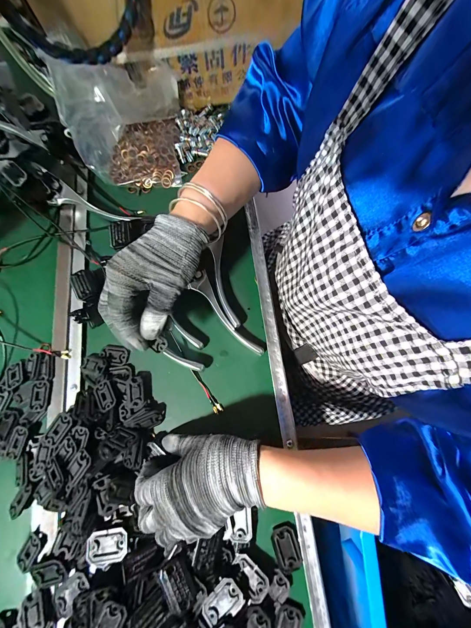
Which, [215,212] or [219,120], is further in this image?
[219,120]

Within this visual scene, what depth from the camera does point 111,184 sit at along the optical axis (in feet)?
1.336

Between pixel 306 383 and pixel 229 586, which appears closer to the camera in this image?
pixel 229 586

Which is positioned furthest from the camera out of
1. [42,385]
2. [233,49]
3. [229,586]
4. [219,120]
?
[219,120]

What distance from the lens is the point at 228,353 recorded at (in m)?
0.342

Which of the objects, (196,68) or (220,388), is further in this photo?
(196,68)

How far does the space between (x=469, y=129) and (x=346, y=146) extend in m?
0.084

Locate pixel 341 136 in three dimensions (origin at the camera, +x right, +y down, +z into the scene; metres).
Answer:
(0.083, -0.139, 0.196)

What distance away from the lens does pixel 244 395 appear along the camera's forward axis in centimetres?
32.8

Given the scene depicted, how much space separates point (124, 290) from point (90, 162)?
290 millimetres

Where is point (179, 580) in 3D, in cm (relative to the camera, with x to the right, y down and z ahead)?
(-5.6, 26.5, 24.9)

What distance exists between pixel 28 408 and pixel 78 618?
0.224 meters

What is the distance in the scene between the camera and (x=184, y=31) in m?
0.352

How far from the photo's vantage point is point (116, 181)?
0.414 meters

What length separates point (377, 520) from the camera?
0.212m

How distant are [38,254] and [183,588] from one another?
1.505ft

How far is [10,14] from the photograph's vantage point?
0.877 ft

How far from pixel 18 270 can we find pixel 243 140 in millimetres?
373

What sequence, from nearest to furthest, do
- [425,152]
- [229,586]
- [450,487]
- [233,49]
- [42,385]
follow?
[425,152], [450,487], [229,586], [42,385], [233,49]

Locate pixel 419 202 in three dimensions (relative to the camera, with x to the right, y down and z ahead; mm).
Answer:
(122, -74, 165)

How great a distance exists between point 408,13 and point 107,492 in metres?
0.461

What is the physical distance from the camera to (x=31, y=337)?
349 millimetres

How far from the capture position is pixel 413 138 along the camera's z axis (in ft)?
0.508
